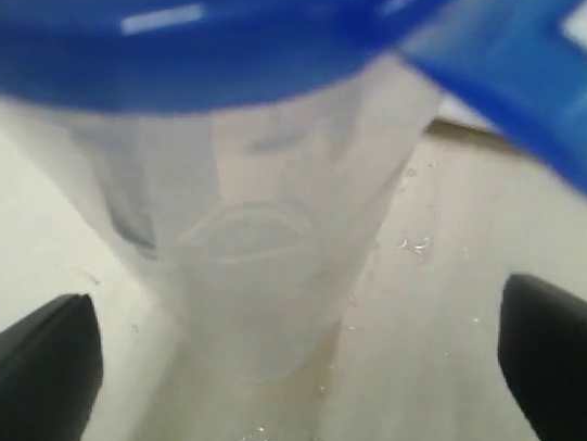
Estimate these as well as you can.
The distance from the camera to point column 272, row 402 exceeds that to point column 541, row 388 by 8.8 cm.
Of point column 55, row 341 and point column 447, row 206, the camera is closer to point column 55, row 341.
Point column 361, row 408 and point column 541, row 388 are 9.6 cm apart.
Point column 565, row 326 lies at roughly 9.4 cm from the camera.
